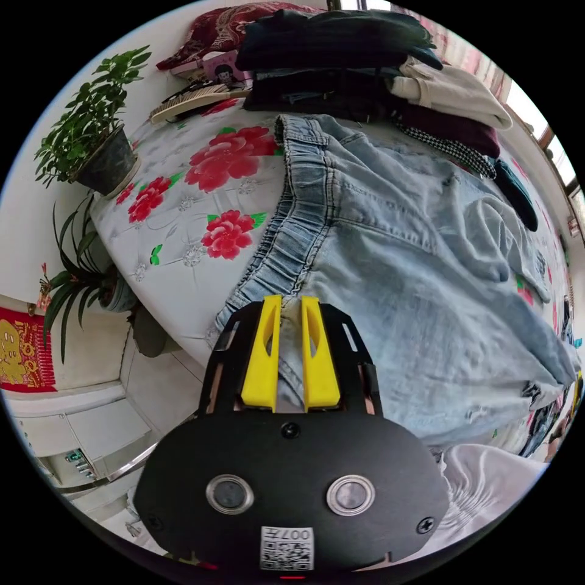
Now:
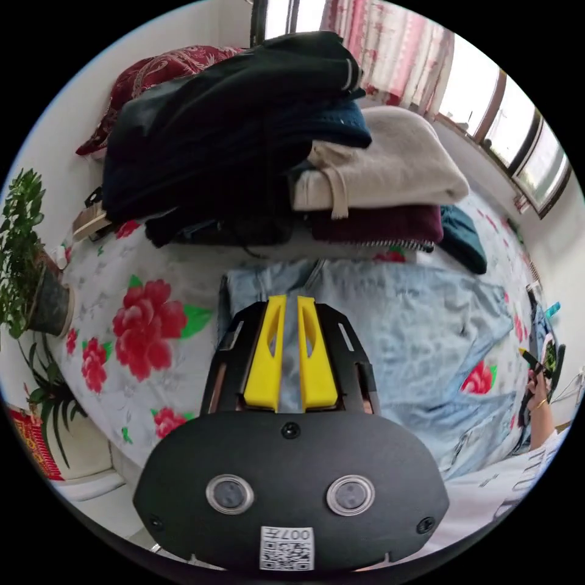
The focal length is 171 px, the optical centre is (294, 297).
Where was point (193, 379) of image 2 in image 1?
[276, 181]
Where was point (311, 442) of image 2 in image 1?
on the gripper
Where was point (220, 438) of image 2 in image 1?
on the gripper
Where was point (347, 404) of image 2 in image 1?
on the gripper
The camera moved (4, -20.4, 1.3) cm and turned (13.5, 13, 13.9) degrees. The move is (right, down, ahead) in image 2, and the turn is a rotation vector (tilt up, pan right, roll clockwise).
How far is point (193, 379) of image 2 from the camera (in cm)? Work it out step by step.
Same point in image 1: (276, 181)
Lens distortion: too large to triangulate
Estimated depth: about 19.9 cm
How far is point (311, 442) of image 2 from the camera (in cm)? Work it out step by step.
Same point in image 1: it moves with the camera, so can't triangulate
Estimated depth: about 4.2 cm
